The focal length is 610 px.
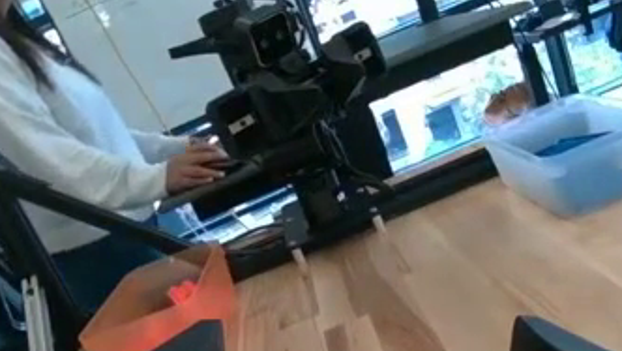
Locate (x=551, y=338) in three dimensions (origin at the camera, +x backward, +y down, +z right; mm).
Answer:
(-90, 25, 37)

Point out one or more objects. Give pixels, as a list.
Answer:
- person [27,106]

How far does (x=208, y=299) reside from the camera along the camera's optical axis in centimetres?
63.2

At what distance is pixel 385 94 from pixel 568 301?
75.1 centimetres

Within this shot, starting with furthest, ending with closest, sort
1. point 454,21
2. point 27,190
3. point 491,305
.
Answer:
point 454,21 → point 27,190 → point 491,305

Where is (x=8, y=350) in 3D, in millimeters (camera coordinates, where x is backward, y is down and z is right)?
(-787, 231, -402)

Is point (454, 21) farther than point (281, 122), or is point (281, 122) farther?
point (454, 21)

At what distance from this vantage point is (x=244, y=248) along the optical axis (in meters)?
0.811

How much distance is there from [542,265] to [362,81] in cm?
22.5

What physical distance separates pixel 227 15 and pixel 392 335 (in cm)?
36.1

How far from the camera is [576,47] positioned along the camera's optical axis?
326.4 cm

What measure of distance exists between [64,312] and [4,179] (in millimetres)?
177

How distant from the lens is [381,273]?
616mm

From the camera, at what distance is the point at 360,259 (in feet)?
2.213

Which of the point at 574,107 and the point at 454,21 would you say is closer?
the point at 574,107

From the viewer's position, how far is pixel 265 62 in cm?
63.0

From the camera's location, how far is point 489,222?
24.82 inches

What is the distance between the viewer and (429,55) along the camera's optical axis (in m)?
1.144
